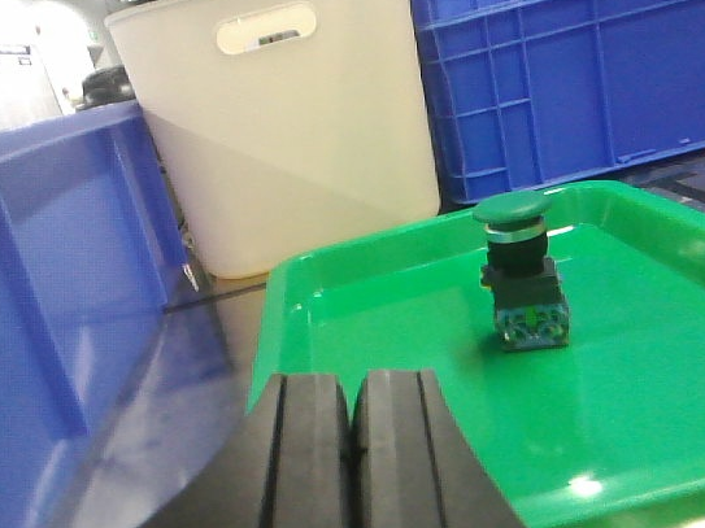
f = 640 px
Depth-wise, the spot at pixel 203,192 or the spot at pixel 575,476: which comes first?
the spot at pixel 575,476
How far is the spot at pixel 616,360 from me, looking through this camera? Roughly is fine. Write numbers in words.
thirty centimetres
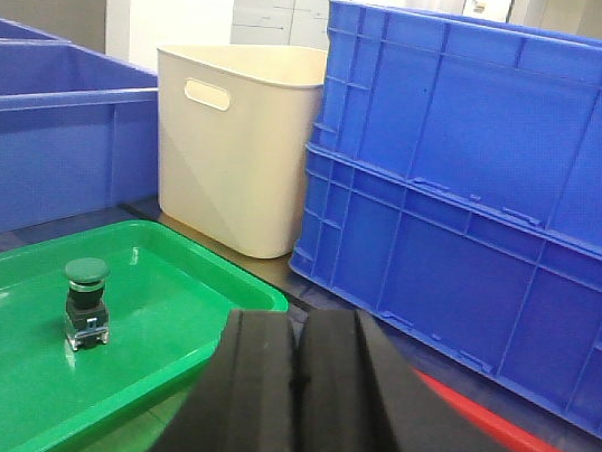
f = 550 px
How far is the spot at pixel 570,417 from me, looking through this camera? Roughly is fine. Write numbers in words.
fifty-one centimetres
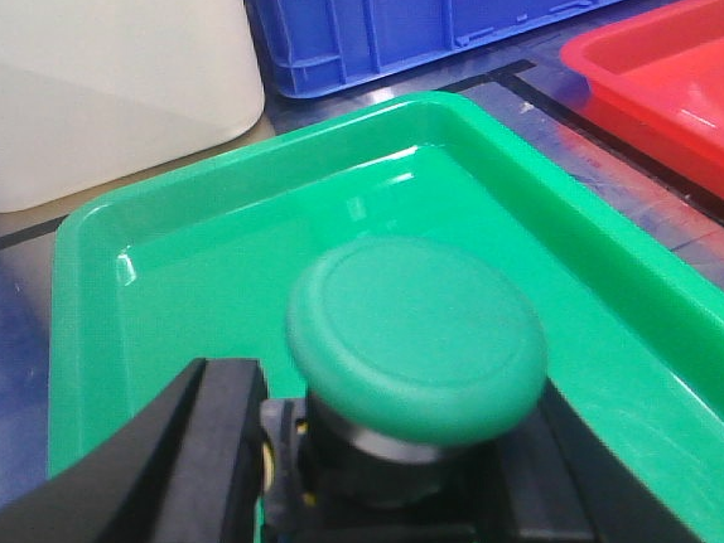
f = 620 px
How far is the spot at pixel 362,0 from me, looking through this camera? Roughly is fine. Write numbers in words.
forty-five centimetres
